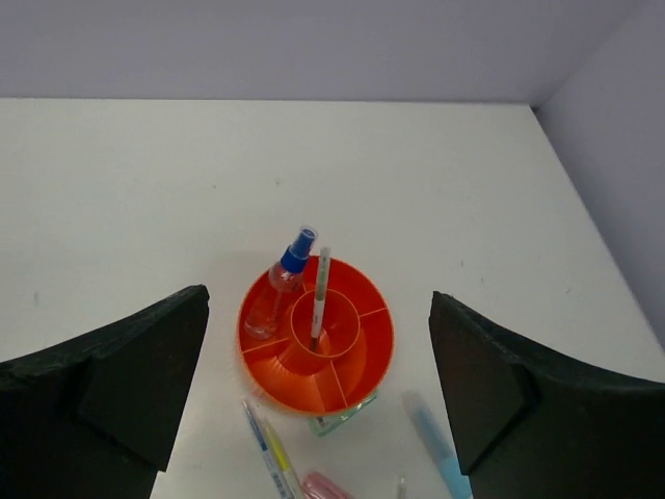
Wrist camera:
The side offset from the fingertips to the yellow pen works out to 5.3 centimeters to the left.
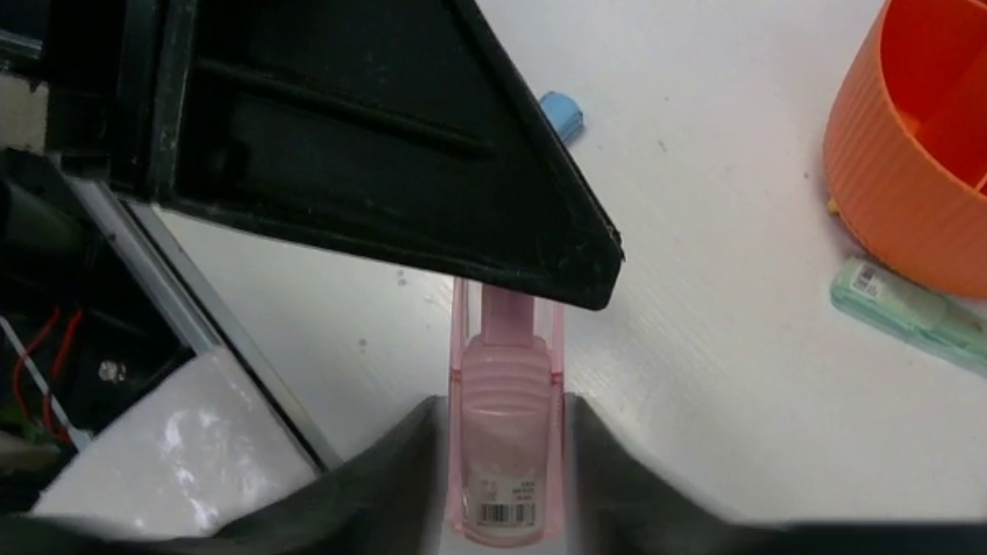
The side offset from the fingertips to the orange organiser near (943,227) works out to 16.9 centimeters to the right.
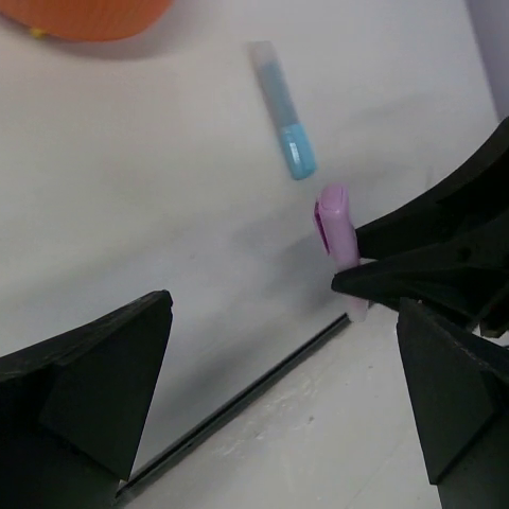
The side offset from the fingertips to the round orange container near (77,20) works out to 11.6 centimeters to the left.
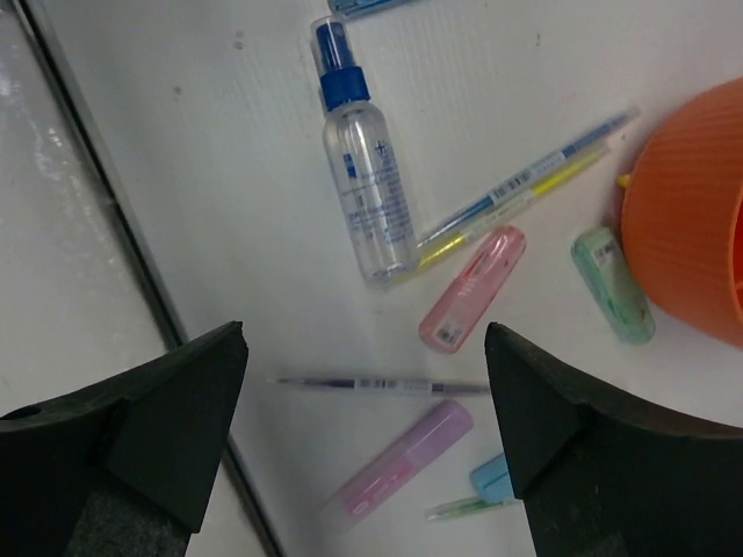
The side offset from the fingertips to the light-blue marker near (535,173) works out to 9.3 centimeters to the right.
